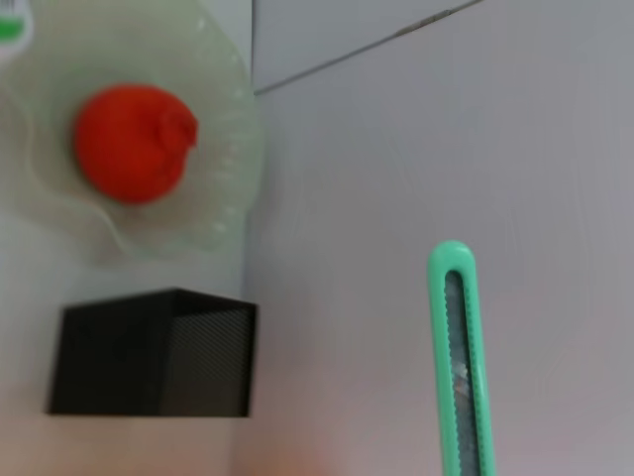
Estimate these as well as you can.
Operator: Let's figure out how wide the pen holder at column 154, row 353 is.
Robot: around 6.7 cm
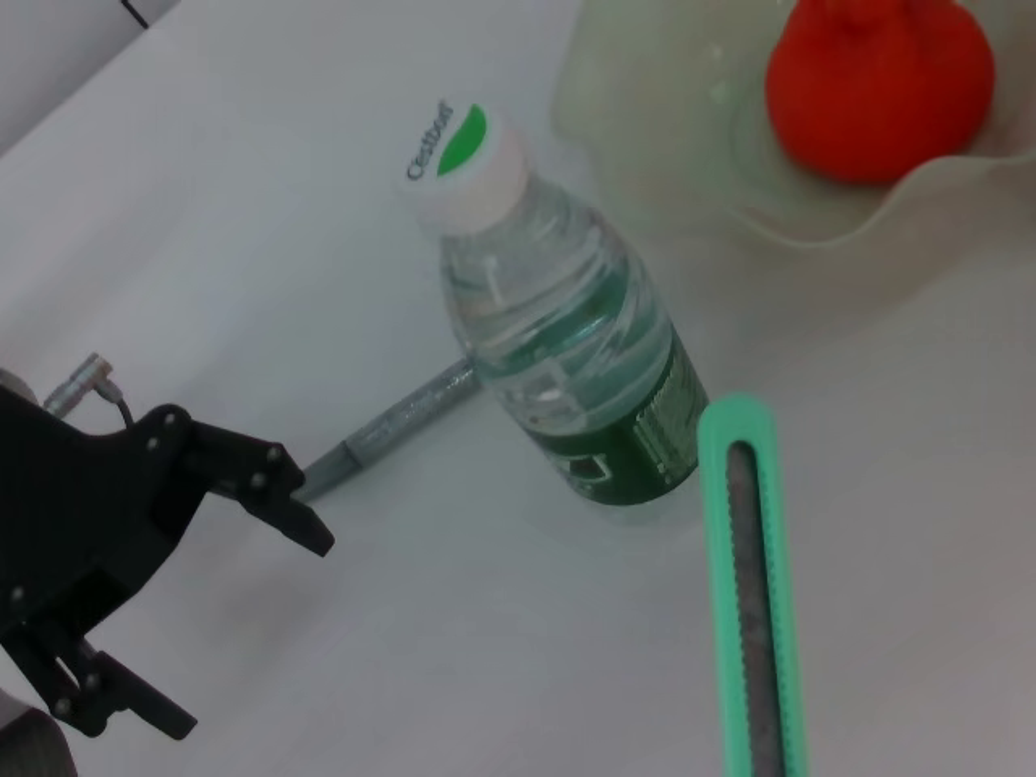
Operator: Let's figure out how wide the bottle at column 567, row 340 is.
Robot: around 5.6 cm
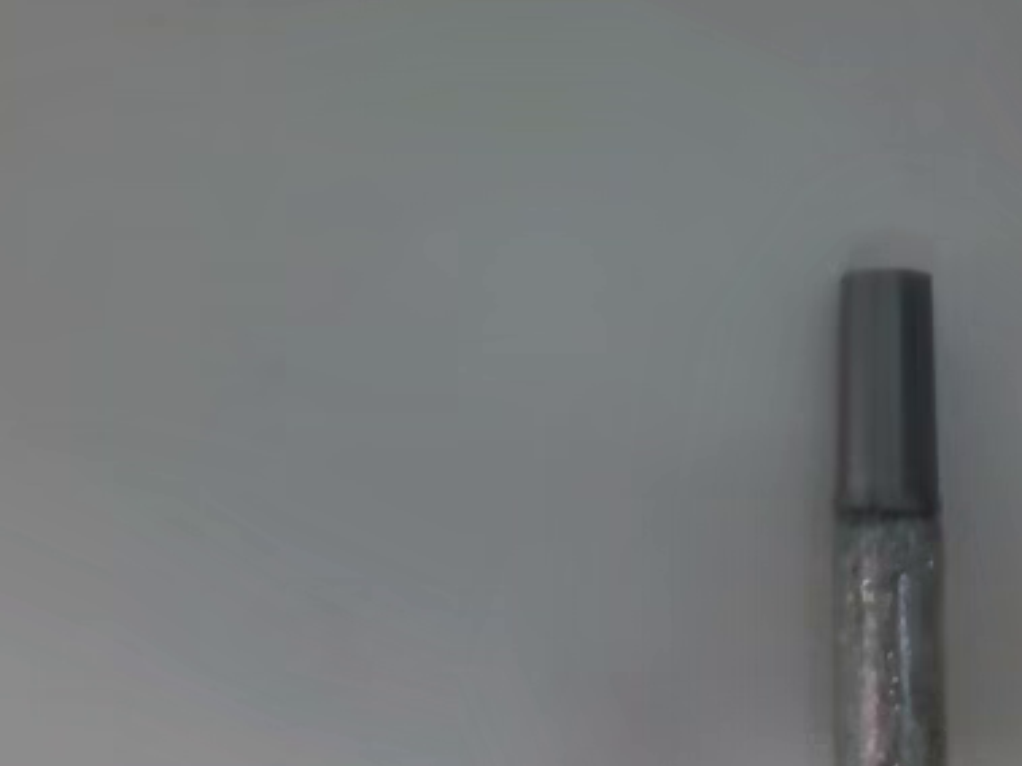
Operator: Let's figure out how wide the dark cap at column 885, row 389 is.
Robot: around 1.3 cm
